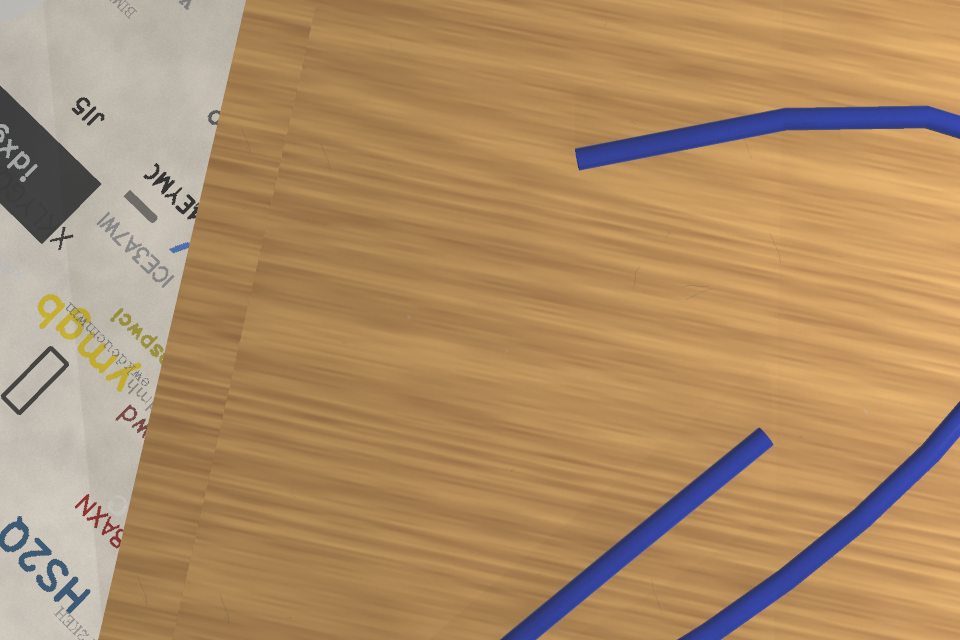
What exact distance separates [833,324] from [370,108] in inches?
4.48

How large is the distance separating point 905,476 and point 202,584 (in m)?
0.154

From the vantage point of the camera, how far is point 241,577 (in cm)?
37.6

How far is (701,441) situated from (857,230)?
58mm

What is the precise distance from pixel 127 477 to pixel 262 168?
52.7cm

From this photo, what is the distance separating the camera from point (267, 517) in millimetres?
378

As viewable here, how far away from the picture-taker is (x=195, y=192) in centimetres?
90.0

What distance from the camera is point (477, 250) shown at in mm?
383

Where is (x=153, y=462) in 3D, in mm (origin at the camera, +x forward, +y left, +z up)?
(379, 72, -31)

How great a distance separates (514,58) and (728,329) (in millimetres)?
77

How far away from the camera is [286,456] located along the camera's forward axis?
379 millimetres

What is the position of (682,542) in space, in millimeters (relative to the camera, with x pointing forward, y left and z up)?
(374, -44, -48)

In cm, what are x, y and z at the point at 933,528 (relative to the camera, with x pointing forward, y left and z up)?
(37.3, -9.8, -4.5)

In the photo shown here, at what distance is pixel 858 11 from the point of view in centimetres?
38.6

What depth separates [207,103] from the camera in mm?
905

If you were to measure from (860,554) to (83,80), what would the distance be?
0.635m

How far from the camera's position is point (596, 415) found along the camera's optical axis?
0.378 meters

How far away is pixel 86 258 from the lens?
0.897m
